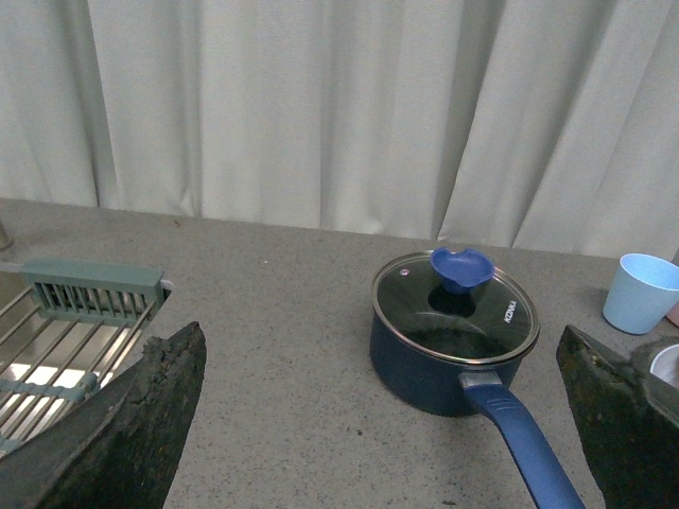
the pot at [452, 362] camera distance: 37.1 centimeters
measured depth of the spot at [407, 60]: 55.7 centimeters
